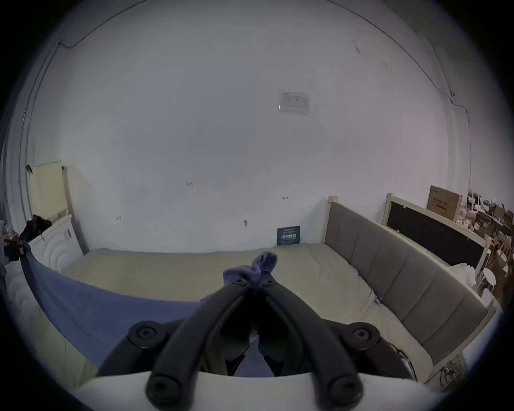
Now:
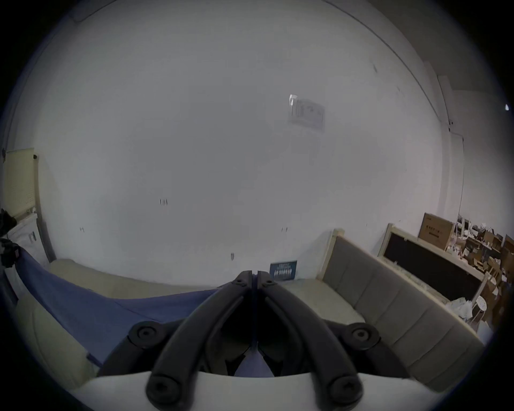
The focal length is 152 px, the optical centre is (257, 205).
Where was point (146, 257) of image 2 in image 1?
[177, 231]
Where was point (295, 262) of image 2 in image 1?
[298, 227]
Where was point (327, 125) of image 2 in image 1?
[313, 110]
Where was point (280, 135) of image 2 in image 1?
[273, 124]
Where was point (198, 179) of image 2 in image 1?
[214, 164]
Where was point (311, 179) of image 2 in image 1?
[303, 155]
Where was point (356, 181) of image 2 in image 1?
[347, 154]
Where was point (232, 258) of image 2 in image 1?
[245, 224]
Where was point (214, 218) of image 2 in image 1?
[229, 192]
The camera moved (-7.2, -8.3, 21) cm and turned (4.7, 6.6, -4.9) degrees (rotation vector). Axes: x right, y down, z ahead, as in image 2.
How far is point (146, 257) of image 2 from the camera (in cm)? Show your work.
Match in image 1: (177, 231)
Lens distortion: too large to triangulate
Estimated depth ≈ 64.6 cm
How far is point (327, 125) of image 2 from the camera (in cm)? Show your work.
Match in image 1: (313, 110)
Lens distortion: too large to triangulate
Estimated depth ≈ 70.9 cm
